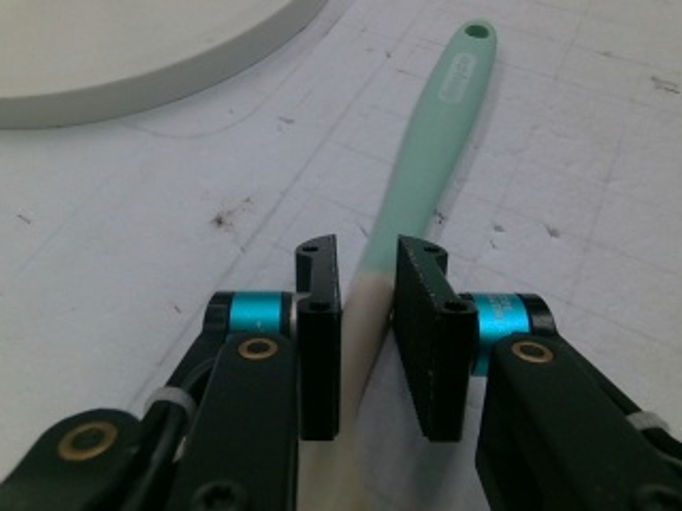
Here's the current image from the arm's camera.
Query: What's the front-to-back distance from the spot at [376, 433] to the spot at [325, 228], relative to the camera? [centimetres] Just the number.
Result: 2.8
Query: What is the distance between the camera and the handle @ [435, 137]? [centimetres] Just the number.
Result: 13.5
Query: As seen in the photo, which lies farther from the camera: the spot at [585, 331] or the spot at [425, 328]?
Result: spot at [585, 331]
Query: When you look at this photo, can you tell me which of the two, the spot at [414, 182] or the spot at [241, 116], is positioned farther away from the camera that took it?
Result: spot at [241, 116]
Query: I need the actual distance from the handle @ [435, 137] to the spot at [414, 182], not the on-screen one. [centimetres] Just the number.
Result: 1.8
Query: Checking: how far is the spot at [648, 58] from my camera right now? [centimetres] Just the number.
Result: 16.1
